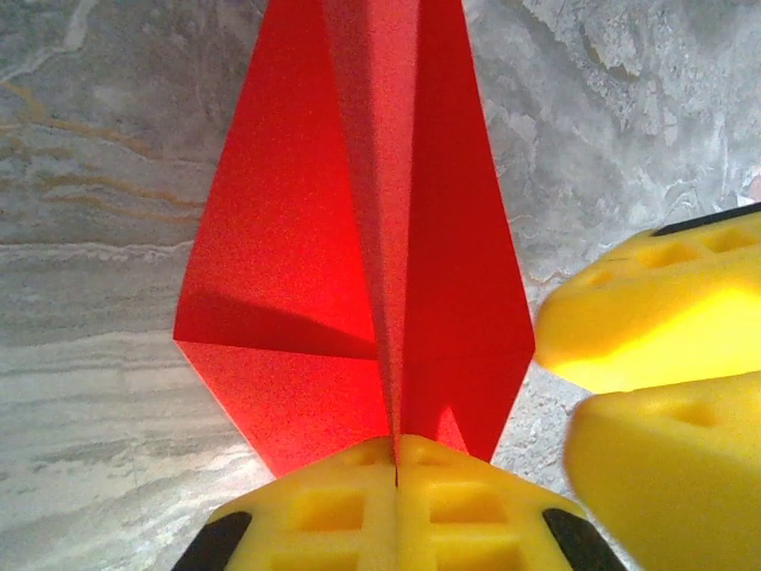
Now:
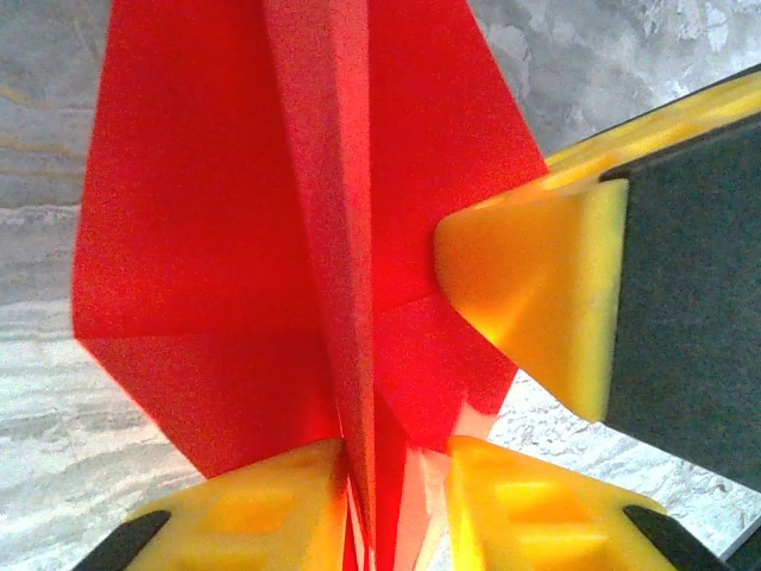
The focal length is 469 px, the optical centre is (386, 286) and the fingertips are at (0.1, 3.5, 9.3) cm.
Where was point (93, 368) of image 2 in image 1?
[164, 396]
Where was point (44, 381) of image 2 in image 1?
[121, 407]
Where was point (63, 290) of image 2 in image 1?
[152, 321]
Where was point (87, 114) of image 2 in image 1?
[195, 167]
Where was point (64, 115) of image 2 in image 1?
[175, 166]
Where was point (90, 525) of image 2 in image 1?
[140, 549]
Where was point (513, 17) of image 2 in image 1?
[528, 108]
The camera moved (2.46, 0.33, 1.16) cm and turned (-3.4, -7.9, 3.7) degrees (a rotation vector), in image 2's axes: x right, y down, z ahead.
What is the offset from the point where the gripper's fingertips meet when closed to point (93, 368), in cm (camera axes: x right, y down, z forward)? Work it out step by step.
In image 1: (164, 396)
Lens distortion: small
Corrected for the turn = (164, 396) rotated by (3.4, 7.9, -3.7) degrees = (247, 373)
Disparity in x = 247 - 93 = 154 px
Pixels from centre = 247 - 386 = -139 px
Depth = (focal length * move right - pixels from centre * move ahead) / disparity = (469 * 2.46 - (-139) * 1.16) / 154 = (1153.74 - (-161.24)) / 154 = 1314.98 / 154 = 8.5 cm
Right of the camera = (x - centre x) * depth / focal length = (93 - 386) * 8.5 / 469 = -5.3 cm
Down from the camera = (y - centre y) * depth / focal length = (368 - 286) * 8.5 / 469 = 1.5 cm
Offset = (right, down, depth) - fingertips = (-5.3, 1.5, 8.5) - (0.1, 3.5, 9.3) = (-5.4, -2.0, -0.8) cm
Between the fingers? no
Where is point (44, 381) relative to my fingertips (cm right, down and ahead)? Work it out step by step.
In image 1: (121, 407)
Lens distortion: small
Corrected for the turn = (121, 407) rotated by (3.4, 7.9, -3.7) degrees = (210, 385)
Disparity in x = 210 - 44 = 166 px
Pixels from centre = 210 - 386 = -176 px
Depth = (focal length * move right - pixels from centre * move ahead) / disparity = (469 * 2.46 - (-176) * 1.16) / 166 = (1153.74 - (-204.16)) / 166 = 1357.9 / 166 = 8.2 cm
Right of the camera = (x - centre x) * depth / focal length = (44 - 386) * 8.2 / 469 = -6.0 cm
Down from the camera = (y - centre y) * depth / focal length = (381 - 286) * 8.2 / 469 = 1.7 cm
Offset = (right, down, depth) - fingertips = (-6.0, 1.7, 8.2) - (0.1, 3.5, 9.3) = (-6.1, -1.8, -1.1) cm
Between the fingers? no
